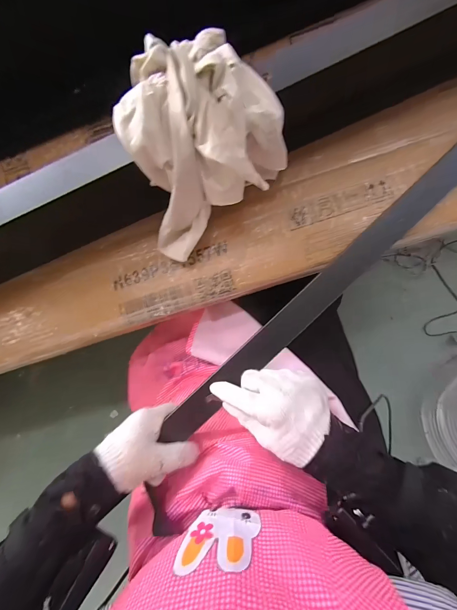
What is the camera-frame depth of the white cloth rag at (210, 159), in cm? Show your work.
Opposite edges: (184, 40), (184, 263)
Real size across the line of sight ≈ 23.6 cm
Size in the image = 263 - 40 = 223 px
Focal length ≈ 280 px
Distance from the camera = focal length × real size / size in the image = 280 × 23.6 / 223 = 29.6 cm
